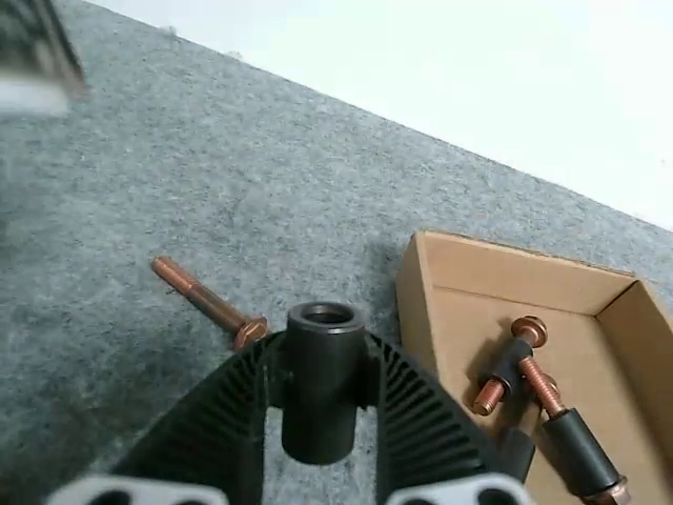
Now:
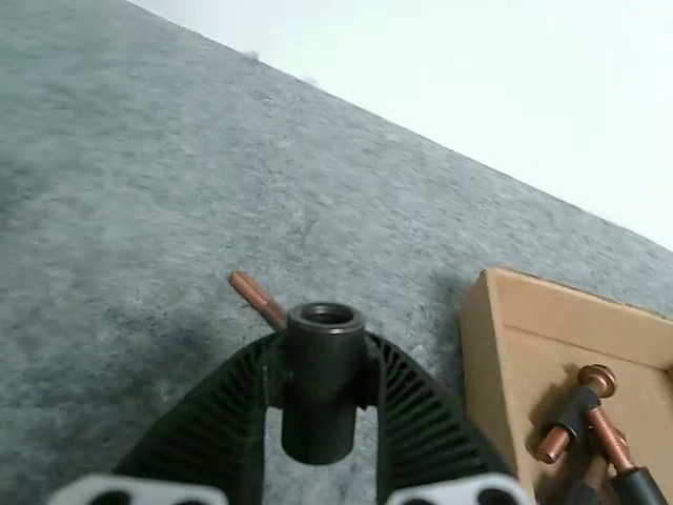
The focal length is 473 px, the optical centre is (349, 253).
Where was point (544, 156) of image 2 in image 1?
[474, 118]
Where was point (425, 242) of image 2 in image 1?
[359, 212]
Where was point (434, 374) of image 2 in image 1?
hidden
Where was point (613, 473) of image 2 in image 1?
[546, 418]
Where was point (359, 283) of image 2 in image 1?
[292, 259]
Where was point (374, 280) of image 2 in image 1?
[308, 254]
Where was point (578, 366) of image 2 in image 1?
[511, 319]
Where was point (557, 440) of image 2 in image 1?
[492, 392]
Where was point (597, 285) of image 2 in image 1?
[530, 241]
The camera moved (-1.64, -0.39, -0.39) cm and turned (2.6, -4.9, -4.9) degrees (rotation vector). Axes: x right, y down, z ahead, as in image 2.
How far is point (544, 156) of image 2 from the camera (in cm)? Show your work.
In image 1: (474, 118)
Lens distortion: small
With the camera's turn undone = (474, 118) rotated by (-2.6, 4.9, 4.9) degrees = (527, 151)
Shift in x = 527 - 544 = -17 px
Pixels from centre = 527 - 349 = 178 px
Depth = (focal length * move right - pixels from centre * move ahead) / shift = (473 * (-1.64) - 178 * (-0.39)) / (-17) = (-775.72 - (-69.42)) / (-17) = -706.3 / (-17) = 41.5 cm
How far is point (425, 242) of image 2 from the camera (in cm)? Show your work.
In image 1: (359, 212)
Lens distortion: small
With the camera's turn undone = (359, 212) rotated by (-2.6, 4.9, 4.9) degrees = (402, 236)
Shift in x = 402 - 425 = -23 px
Pixels from centre = 402 - 349 = 53 px
Depth = (focal length * move right - pixels from centre * move ahead) / shift = (473 * (-1.64) - 53 * (-0.39)) / (-23) = (-775.72 - (-20.67)) / (-23) = -755.05 / (-23) = 32.8 cm
